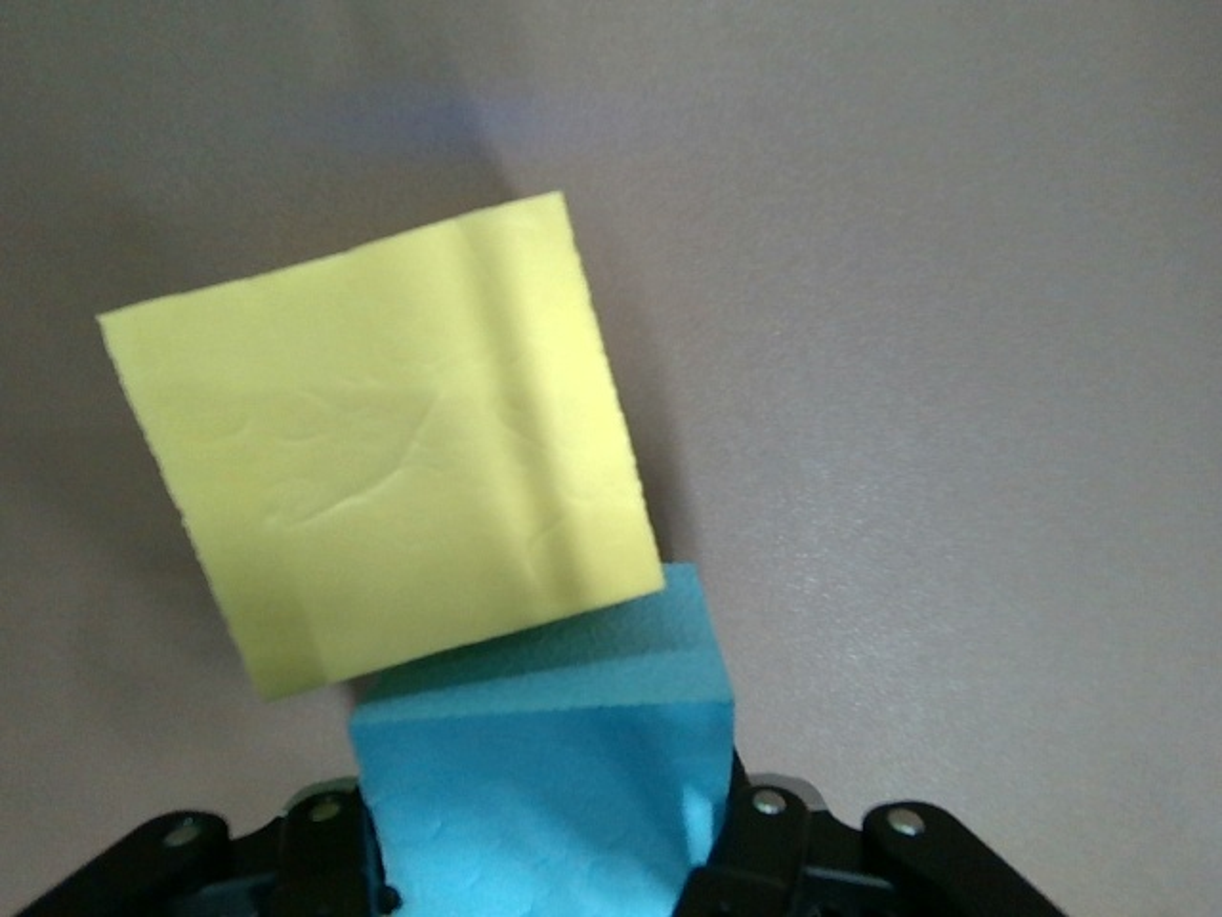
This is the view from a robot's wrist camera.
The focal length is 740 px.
- Is the yellow block at column 384, row 425 more than 0.041 m wide, edge to edge?
- Yes
